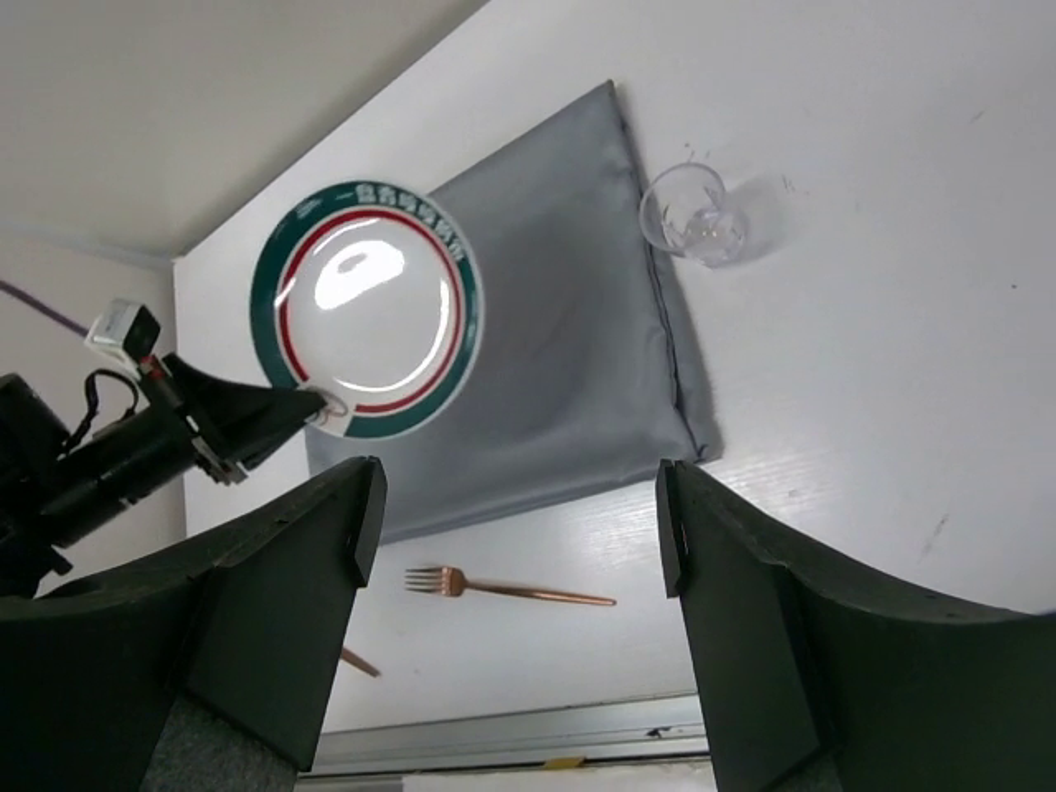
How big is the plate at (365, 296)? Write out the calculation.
Actual size ≈ 19.5 cm
Edge pixels: (366, 182), (366, 438)
Size in the image = 438 - 182 = 256 px
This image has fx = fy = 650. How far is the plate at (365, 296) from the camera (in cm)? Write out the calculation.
Depth = focal length · actual size / size in the image = 650 · 19.5 / 256 = 49.5 cm
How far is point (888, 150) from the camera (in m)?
0.444
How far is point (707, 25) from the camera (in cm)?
53.6
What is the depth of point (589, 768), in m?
0.508
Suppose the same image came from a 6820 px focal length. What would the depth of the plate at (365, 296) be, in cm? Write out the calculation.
Depth = focal length · actual size / size in the image = 6820 · 19.5 / 256 = 519.5 cm
